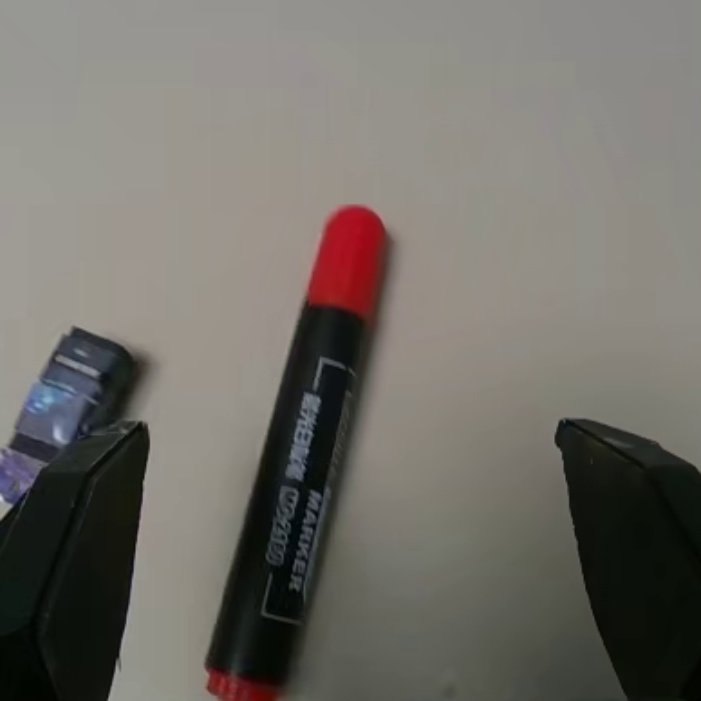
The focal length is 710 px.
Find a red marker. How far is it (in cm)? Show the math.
Location: (291, 504)
Endpoints: (264, 447), (339, 467)
Size in pixels = √((339 − 264)² + (467 − 447)²) = 78 px
Actual size ≈ 1.8 cm
Depth = focal length × actual size ÷ size in pixels = 710 × 1.8 ÷ 78 = 16.4 cm
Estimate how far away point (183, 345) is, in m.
0.186
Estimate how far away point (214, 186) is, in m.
0.199
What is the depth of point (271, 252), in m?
0.193
